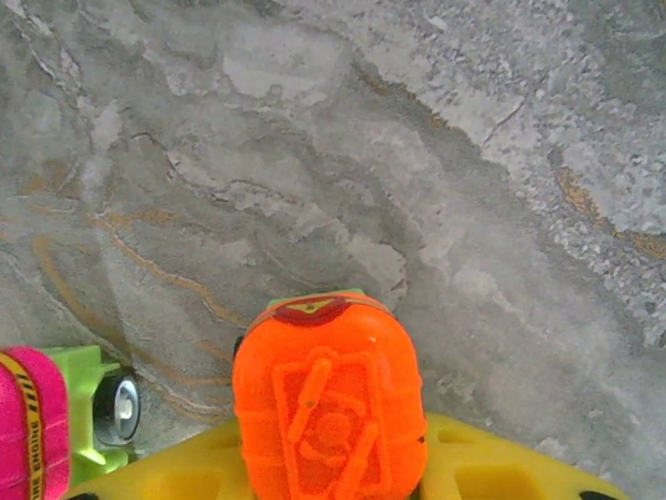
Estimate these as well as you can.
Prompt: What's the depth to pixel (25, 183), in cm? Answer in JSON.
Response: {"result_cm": 9.8}

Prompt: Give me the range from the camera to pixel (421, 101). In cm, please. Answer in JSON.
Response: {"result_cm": 9.4}

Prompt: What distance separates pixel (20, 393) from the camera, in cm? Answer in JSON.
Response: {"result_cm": 7.0}

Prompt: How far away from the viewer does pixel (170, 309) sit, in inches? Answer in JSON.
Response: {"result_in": 3.8}

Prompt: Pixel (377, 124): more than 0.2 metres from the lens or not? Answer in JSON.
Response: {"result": false}

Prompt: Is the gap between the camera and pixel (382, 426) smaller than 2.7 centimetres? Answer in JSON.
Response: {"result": false}

